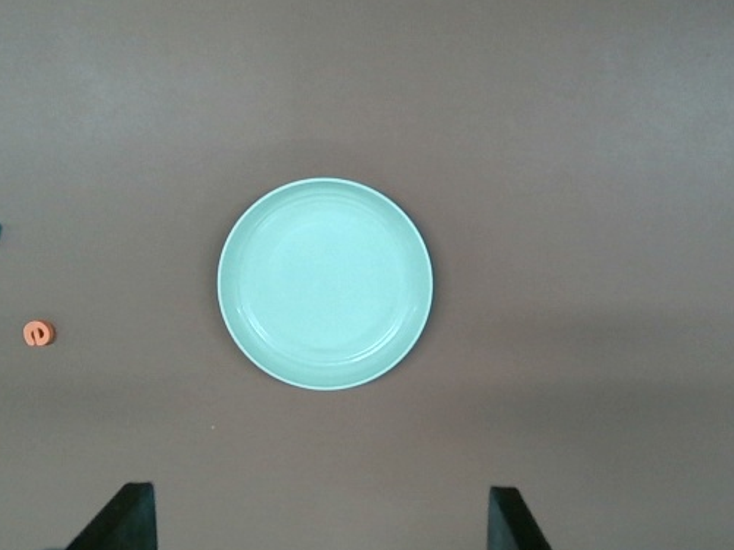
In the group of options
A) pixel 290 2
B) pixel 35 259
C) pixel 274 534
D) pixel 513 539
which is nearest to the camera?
pixel 513 539

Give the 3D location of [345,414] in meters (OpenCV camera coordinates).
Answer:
(-0.022, 0.141, 0.568)

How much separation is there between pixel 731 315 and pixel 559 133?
250mm

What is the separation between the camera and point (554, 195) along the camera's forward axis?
0.536 metres

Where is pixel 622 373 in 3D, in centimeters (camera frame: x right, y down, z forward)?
(25.5, 9.9, 56.2)

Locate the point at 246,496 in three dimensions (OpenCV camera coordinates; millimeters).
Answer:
(-126, 232, 582)

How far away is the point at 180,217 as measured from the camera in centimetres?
53.8

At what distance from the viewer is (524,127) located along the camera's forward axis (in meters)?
0.526

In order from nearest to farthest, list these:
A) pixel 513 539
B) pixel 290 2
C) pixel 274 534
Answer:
1. pixel 513 539
2. pixel 290 2
3. pixel 274 534

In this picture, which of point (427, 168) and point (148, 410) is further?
point (148, 410)

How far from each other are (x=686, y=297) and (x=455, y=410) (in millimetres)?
251

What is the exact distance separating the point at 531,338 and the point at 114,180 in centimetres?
42.8

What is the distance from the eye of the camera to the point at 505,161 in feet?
1.742

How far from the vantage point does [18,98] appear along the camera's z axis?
0.521 meters

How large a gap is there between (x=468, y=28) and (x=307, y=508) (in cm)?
49.5

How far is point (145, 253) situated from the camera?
54.3 centimetres

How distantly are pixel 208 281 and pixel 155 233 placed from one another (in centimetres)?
6.7

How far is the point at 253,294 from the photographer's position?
1.780 feet

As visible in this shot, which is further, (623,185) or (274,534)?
(274,534)

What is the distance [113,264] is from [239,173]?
0.152 meters

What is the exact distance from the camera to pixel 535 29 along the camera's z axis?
0.514 meters

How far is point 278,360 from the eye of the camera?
0.546 meters

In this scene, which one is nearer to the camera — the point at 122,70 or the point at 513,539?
the point at 513,539
